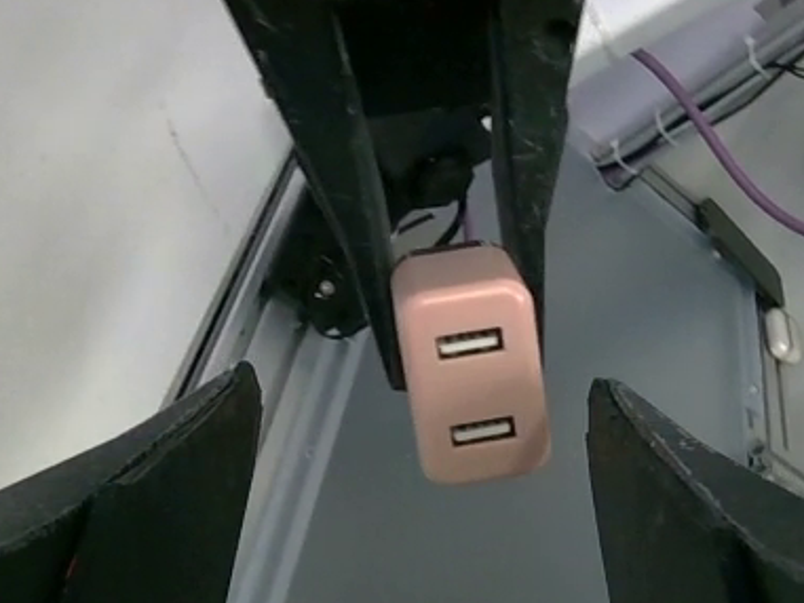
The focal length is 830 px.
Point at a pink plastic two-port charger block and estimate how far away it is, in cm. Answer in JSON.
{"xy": [469, 384], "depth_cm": 15.5}
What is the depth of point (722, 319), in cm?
87.5
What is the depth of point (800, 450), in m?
0.933
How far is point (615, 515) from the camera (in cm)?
12.2
